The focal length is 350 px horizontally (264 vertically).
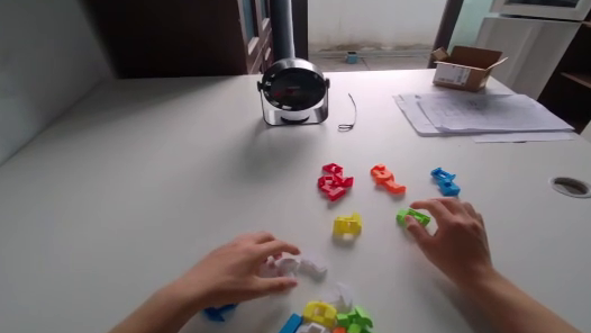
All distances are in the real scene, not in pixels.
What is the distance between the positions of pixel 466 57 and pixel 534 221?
24.09 inches

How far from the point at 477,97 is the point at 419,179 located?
451 millimetres

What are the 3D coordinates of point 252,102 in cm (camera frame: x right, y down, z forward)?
(-11.3, -22.6, 91.9)

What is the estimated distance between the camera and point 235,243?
44.2cm

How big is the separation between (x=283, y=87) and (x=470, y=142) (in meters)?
0.415

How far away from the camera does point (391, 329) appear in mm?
402

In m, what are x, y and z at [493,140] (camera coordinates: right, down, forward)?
(0.416, -0.074, 0.732)

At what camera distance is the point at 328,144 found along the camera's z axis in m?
0.726

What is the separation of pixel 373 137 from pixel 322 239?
343 millimetres

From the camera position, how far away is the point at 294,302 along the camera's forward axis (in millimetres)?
430

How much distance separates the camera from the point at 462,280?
406 mm

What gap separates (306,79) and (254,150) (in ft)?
0.759

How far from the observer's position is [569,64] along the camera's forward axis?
266.98 inches

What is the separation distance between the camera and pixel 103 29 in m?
1.028

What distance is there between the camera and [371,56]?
3.068m

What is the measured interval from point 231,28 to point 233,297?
0.968 metres

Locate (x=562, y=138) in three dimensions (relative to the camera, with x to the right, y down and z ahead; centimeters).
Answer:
(57.1, -8.2, 74.3)

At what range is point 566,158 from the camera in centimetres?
66.1
